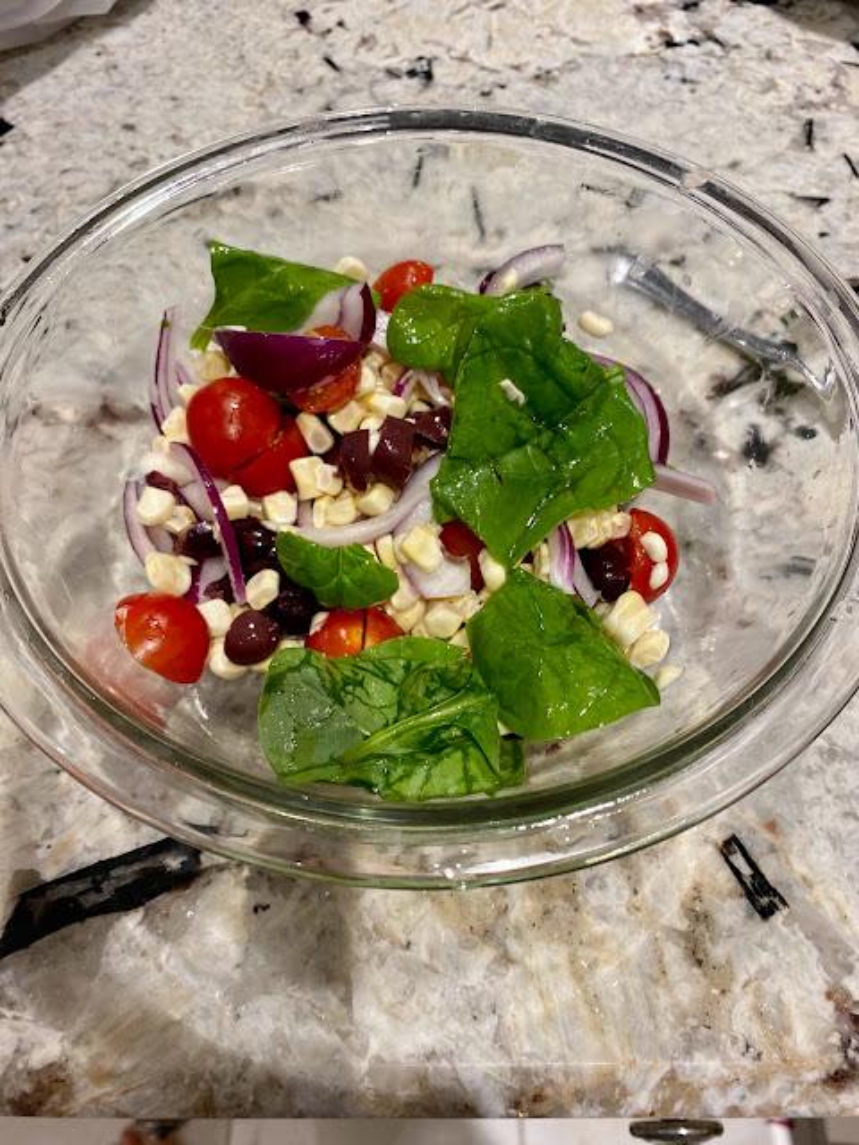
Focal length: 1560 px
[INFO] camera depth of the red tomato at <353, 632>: 39.9 cm
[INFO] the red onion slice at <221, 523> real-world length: 4.3 cm
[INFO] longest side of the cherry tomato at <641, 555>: 2.5 cm
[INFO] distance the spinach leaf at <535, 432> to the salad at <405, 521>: 4.2 cm
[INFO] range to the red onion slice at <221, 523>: 41.2 cm
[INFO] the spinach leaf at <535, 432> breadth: 5.0 cm
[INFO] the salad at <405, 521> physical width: 15.0 cm
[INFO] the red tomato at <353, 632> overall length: 2.4 cm
